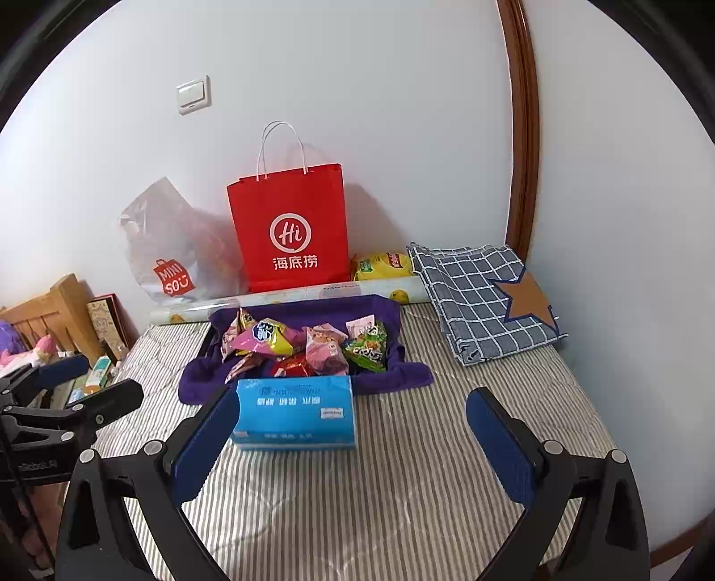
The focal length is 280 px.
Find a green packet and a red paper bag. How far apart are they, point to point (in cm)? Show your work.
Green packet: at (366, 350), depth ≈ 39.8 cm
Red paper bag: at (289, 216), depth ≈ 50.3 cm
Offset in the image plane ≈ 27.8 cm
Depth offset = 50.3 - 39.8 = 10.5 cm
Total distance = √(offset in the image plane² + depth offset²) = √(27.8² + 10.5²) = 29.7 cm
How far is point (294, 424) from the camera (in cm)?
29.1
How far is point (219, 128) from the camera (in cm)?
47.9
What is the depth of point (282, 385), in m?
0.34
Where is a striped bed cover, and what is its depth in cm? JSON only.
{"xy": [410, 505], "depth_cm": 25.0}
